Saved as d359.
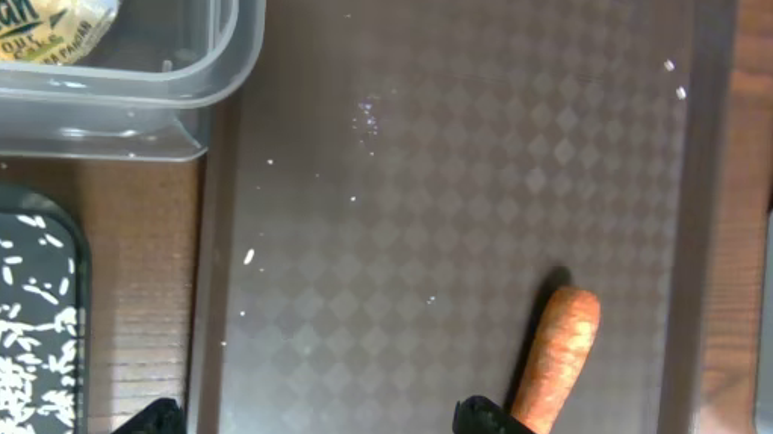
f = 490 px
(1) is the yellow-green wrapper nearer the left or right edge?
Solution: left
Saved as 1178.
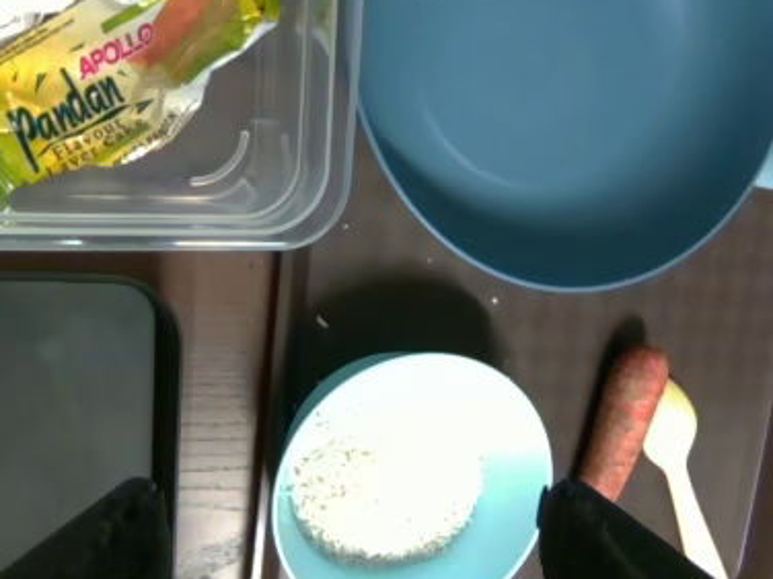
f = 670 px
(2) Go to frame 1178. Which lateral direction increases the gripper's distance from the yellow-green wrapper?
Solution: right
